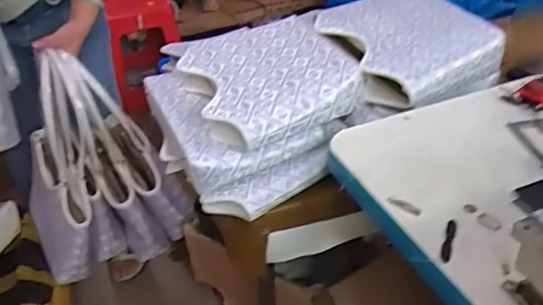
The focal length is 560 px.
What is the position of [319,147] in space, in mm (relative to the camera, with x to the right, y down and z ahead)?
(80, -8, 944)

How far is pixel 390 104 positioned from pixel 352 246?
41.2 centimetres

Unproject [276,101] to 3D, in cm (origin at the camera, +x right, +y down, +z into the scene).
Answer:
(0.7, -8.4, 90.5)

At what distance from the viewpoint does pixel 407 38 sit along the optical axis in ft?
3.437

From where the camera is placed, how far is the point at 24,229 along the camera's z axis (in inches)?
55.62

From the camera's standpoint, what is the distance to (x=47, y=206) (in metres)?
1.207

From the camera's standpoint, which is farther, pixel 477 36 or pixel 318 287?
pixel 318 287

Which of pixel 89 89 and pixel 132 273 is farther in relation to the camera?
pixel 132 273

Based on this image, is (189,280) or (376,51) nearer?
(376,51)

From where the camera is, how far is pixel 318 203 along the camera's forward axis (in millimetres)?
950

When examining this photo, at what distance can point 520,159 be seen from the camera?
0.827 metres

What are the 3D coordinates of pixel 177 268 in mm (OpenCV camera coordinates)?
(-275, 339, 1622)

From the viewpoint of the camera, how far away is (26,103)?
4.122ft

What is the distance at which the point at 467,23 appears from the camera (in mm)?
1050

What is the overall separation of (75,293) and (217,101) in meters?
0.957

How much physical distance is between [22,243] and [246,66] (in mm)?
760

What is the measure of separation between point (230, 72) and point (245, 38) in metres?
0.124

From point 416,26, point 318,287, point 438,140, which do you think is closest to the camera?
point 438,140

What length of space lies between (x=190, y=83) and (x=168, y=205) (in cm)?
35.8

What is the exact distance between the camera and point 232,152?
0.896 m

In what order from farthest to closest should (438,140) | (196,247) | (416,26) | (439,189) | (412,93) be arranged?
(196,247)
(416,26)
(412,93)
(438,140)
(439,189)

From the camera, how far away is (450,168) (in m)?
0.819

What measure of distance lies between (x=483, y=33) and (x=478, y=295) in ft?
1.889
